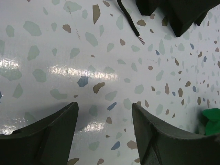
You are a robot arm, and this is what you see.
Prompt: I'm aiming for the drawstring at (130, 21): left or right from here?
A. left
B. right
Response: B. right

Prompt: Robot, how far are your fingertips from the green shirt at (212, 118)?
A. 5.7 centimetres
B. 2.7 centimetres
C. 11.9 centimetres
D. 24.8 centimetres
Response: D. 24.8 centimetres

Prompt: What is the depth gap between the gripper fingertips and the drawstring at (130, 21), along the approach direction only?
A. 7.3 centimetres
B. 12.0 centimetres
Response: B. 12.0 centimetres

